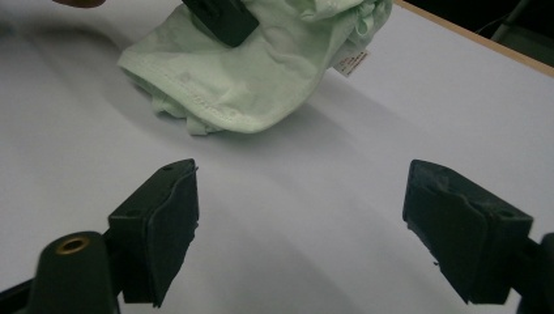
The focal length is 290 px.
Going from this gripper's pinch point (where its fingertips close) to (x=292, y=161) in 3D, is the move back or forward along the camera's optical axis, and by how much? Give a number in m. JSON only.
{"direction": "forward", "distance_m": 0.055}

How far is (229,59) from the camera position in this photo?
0.17 metres

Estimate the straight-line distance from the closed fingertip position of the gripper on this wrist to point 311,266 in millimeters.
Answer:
46

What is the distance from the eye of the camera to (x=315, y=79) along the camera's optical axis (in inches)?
6.39

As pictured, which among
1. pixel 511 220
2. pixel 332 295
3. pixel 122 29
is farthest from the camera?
pixel 122 29

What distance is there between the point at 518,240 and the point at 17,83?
0.824 ft

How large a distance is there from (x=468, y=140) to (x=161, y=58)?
22.0cm

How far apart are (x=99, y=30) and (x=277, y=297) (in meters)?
0.24

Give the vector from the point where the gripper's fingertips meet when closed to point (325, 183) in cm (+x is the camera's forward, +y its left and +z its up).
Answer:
(4.8, -1.9, -0.9)

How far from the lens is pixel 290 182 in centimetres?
15.7

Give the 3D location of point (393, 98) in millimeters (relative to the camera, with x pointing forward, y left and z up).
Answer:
(227, -94, 47)

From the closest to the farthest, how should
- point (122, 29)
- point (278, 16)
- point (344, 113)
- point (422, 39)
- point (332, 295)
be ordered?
point (332, 295) < point (278, 16) < point (344, 113) < point (122, 29) < point (422, 39)

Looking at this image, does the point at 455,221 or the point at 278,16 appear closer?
the point at 455,221

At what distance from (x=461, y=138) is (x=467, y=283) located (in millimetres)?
169

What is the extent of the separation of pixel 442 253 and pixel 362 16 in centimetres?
12.9

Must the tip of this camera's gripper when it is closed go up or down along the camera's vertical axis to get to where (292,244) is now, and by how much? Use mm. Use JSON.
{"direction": "down", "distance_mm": 34}

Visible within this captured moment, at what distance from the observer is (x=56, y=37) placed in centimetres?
21.4

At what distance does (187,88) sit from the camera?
0.540 feet

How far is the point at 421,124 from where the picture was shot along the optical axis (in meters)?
0.21

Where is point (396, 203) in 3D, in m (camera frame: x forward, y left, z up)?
(0.158, -0.067, -0.026)

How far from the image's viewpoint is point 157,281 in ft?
0.20

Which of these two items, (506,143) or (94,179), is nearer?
(94,179)

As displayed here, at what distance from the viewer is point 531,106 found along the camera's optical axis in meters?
0.25

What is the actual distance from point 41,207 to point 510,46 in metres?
1.77

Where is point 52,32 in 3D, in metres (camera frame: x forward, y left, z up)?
(0.217, 0.172, 0.096)

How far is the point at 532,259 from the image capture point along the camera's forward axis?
6.1 cm

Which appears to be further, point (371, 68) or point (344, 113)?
point (371, 68)
